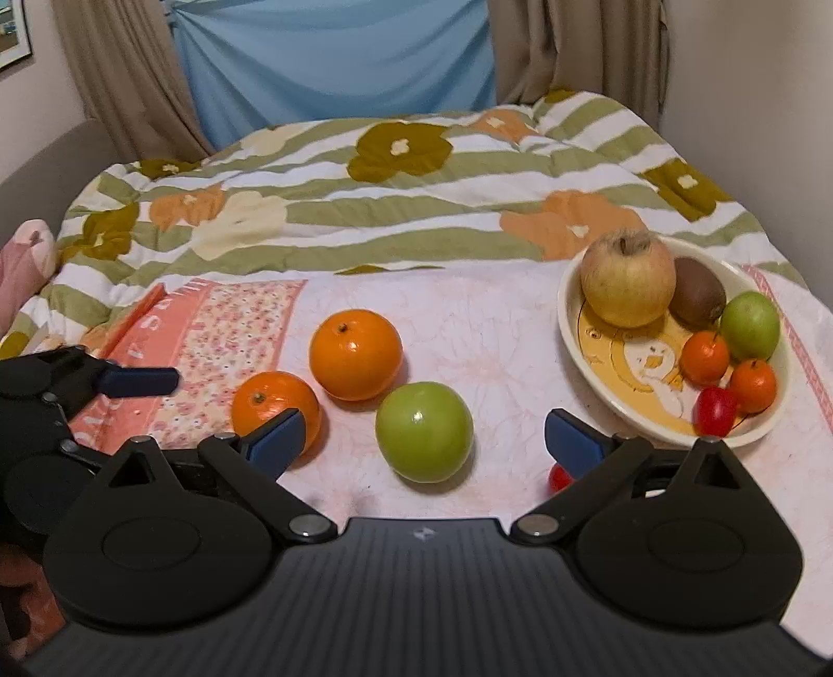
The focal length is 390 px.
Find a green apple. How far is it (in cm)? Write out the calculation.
Location: (423, 422)
Edges: (424, 381), (424, 483)
Span in the image = 483 − 381 = 102 px
True span ≈ 5.3 cm
Depth = focal length × true span / span in the image = 390 × 5.3 / 102 = 20.3 cm
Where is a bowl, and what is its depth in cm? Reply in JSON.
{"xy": [657, 403], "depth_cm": 21.6}
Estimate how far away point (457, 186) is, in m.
0.748
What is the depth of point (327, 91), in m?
1.219
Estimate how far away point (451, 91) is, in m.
1.252
